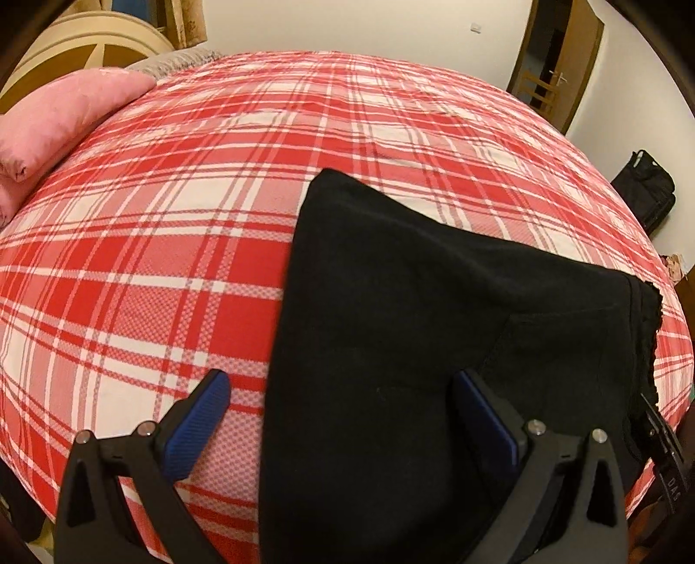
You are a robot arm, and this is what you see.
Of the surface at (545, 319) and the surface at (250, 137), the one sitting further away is the surface at (250, 137).
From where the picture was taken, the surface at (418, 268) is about 125 mm away.
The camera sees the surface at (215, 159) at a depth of 206 mm.
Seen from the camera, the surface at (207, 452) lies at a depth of 93 mm.
